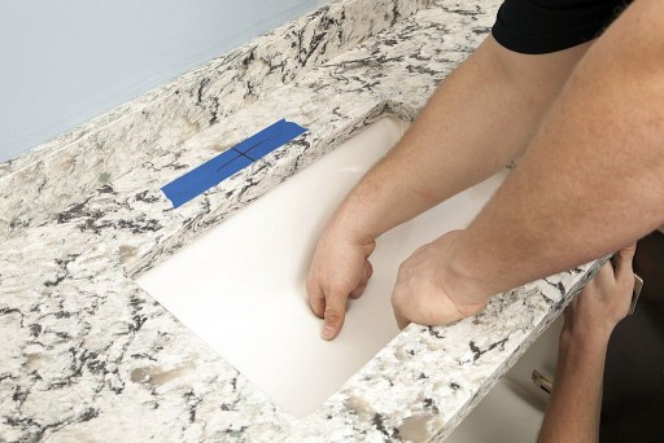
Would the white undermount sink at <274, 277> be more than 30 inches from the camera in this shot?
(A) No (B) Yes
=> B
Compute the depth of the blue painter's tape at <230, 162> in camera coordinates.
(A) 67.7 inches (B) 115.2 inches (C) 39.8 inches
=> C
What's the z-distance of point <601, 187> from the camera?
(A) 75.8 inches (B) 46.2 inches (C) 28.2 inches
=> C
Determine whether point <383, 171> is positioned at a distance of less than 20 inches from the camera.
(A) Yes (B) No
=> B
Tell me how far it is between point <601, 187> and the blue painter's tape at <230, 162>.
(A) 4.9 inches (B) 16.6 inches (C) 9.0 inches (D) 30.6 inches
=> B
